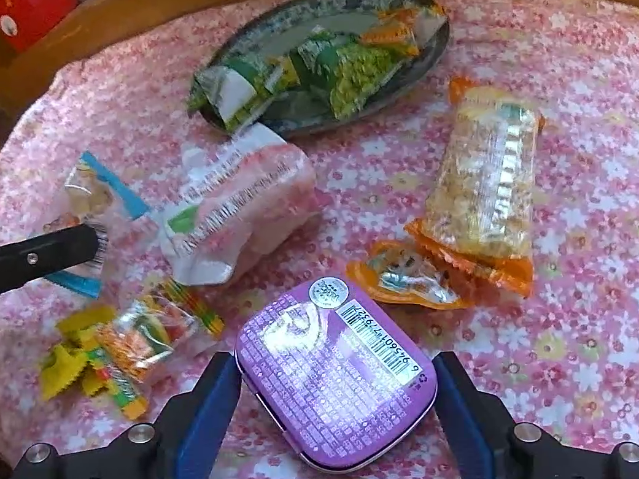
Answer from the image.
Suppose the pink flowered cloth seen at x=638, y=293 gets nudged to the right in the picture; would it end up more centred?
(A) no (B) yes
A
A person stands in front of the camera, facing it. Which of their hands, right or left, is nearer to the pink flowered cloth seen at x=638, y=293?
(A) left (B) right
A
